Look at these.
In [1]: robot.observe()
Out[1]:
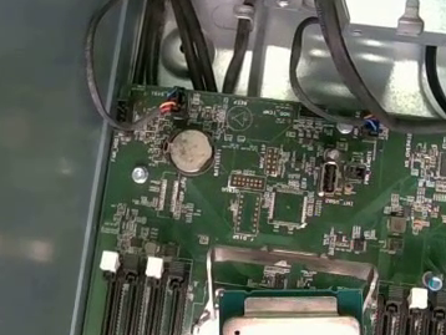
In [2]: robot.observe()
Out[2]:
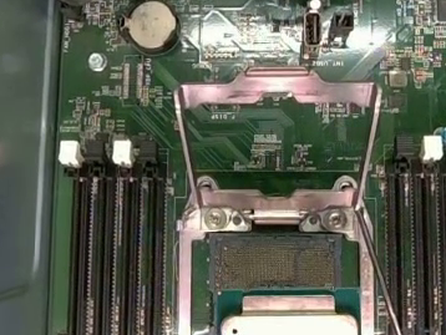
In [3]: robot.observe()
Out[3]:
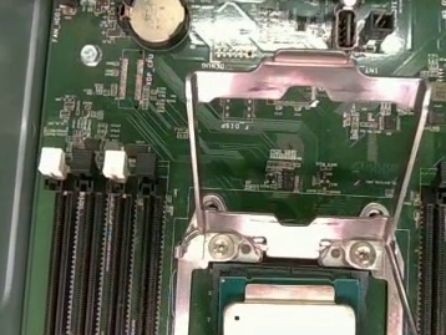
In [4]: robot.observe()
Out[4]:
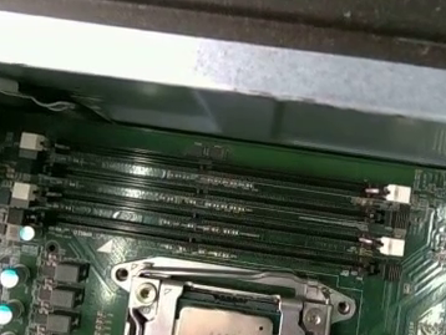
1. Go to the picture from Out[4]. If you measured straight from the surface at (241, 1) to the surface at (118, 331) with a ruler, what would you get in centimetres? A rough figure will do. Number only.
18
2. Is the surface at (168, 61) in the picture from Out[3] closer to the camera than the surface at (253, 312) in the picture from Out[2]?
no
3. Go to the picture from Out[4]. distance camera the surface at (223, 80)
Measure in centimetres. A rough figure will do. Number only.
6
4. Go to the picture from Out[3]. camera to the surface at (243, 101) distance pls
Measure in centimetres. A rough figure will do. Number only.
17
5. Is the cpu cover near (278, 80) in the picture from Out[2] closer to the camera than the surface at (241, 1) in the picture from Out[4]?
no
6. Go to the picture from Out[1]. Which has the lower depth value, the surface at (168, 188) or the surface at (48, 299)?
surface at (48, 299)
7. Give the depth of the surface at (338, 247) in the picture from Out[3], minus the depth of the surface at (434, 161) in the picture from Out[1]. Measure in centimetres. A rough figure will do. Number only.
-7
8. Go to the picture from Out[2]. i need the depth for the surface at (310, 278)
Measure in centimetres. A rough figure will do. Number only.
19
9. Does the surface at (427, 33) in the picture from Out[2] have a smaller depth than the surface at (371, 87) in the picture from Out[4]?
no
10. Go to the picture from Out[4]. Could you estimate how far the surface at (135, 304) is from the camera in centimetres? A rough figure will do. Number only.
21
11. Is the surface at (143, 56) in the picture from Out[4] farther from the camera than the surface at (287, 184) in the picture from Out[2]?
no
